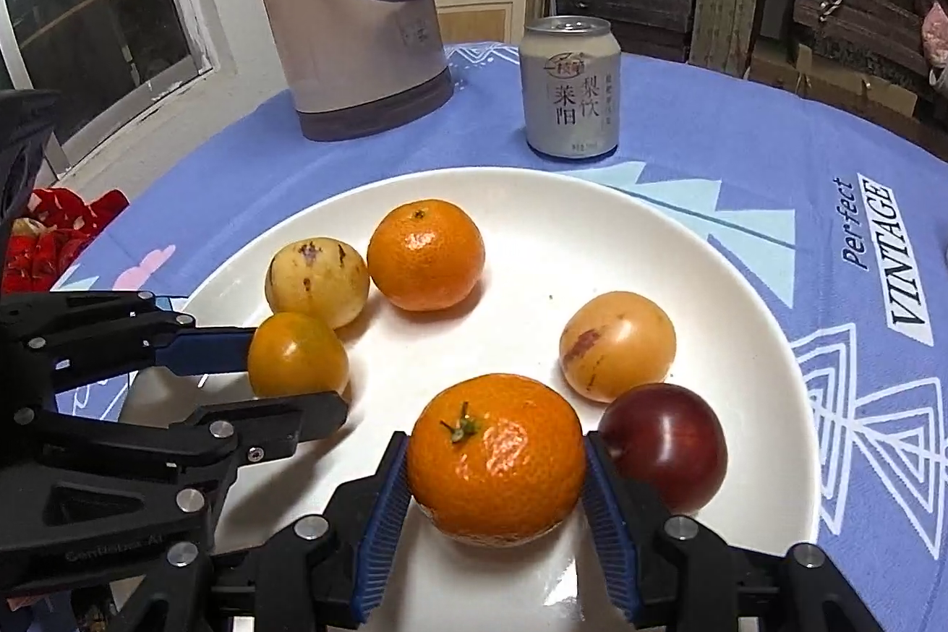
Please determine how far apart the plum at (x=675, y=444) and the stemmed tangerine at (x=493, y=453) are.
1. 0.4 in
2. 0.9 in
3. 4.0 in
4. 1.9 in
4
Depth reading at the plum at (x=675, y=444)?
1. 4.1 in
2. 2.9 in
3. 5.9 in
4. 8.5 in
1
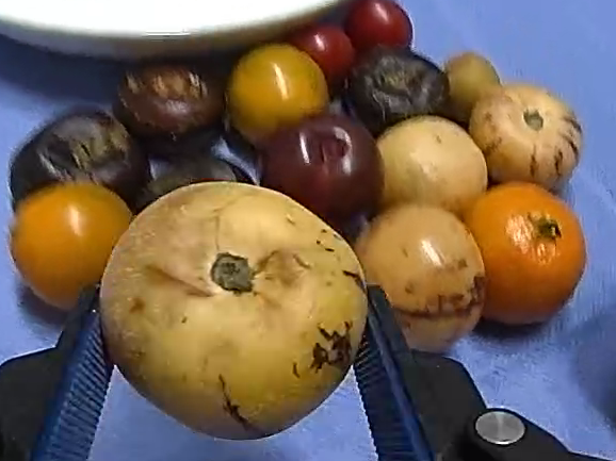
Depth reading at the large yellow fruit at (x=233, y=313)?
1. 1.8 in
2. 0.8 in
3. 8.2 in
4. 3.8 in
4
